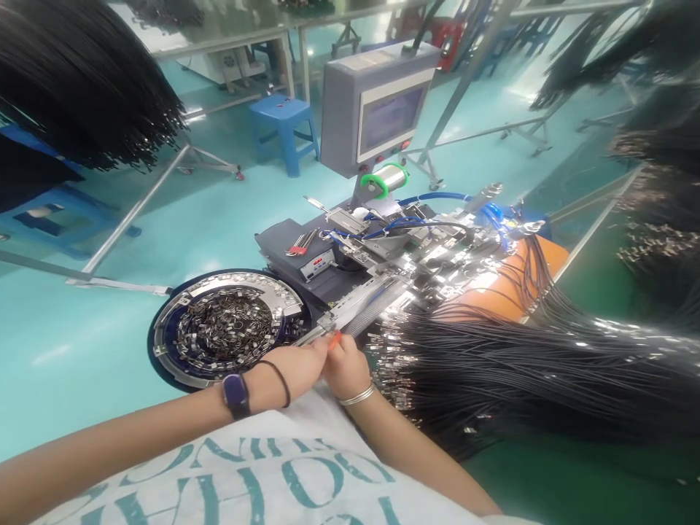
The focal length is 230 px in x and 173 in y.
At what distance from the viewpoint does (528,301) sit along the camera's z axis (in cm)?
55.9

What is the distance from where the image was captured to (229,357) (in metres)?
0.457

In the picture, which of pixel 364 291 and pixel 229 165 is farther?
pixel 229 165

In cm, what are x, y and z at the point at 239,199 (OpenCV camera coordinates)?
(-92.7, -69.5, 185.5)

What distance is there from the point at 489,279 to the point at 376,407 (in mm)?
441

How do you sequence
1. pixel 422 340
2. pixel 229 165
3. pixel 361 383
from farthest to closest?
1. pixel 229 165
2. pixel 422 340
3. pixel 361 383

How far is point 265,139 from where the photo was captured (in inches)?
59.74

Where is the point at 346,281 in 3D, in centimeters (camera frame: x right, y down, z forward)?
(-1.2, 7.5, 67.5)

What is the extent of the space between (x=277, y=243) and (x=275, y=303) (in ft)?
0.754

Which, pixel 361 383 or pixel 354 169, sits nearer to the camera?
pixel 361 383

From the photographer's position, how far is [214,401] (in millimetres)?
216

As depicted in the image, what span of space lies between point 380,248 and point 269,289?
0.284 metres

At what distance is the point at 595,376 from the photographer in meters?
0.420

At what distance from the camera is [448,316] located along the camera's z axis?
1.688ft

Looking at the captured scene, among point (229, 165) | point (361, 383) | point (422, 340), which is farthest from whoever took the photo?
point (229, 165)

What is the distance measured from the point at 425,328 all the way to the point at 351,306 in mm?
164

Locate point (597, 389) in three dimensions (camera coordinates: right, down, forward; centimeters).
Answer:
(40.4, 27.8, 40.4)

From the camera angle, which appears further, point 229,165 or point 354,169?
point 229,165

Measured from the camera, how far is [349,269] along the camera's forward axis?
68.2cm

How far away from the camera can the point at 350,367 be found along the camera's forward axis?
332 mm

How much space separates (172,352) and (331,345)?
302 mm

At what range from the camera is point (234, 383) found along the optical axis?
0.238m

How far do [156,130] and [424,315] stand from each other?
1.423 metres
